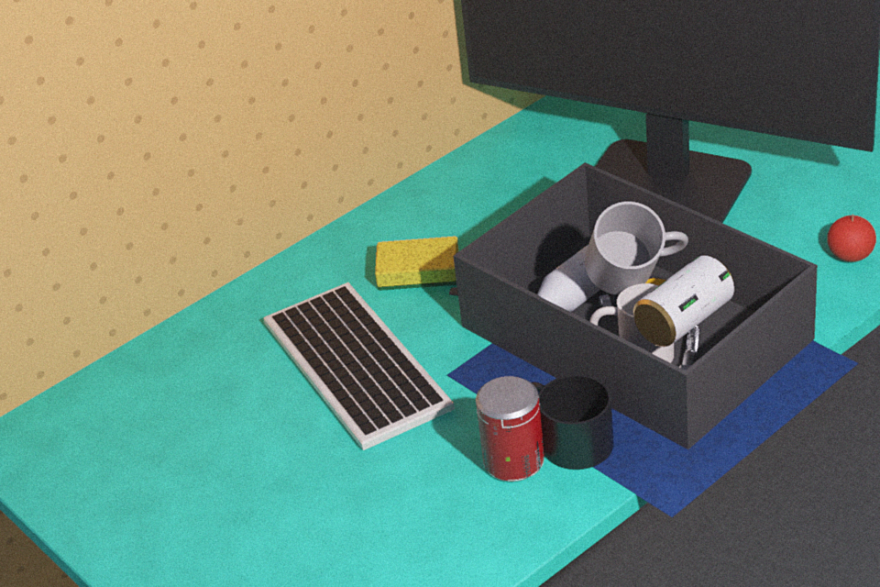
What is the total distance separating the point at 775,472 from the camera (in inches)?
128.45

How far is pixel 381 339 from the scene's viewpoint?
7.692 feet

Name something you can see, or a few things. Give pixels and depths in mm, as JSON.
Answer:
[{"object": "can", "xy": [510, 428], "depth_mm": 2075}, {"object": "keyboard", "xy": [357, 365], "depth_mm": 2305}]

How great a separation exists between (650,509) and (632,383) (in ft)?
3.65

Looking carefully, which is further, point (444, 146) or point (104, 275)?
point (444, 146)

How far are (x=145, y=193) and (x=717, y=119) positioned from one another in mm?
786

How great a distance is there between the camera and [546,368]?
227.4cm

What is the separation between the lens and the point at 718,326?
2311 millimetres

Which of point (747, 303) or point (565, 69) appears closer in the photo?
point (747, 303)

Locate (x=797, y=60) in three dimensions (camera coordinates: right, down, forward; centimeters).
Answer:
(47.1, -30.5, 233.7)

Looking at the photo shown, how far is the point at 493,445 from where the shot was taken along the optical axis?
2.10 metres

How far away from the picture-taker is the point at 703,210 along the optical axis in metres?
2.50

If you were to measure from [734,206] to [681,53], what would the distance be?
0.801 ft

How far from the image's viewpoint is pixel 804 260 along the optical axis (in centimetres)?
221.2

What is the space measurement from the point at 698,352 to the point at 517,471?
317 mm

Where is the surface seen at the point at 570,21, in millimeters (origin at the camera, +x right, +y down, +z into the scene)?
(181, -377, 2464)

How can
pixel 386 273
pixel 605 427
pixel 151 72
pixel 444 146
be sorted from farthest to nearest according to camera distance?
pixel 444 146 → pixel 386 273 → pixel 151 72 → pixel 605 427

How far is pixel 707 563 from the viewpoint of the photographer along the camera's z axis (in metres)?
3.11
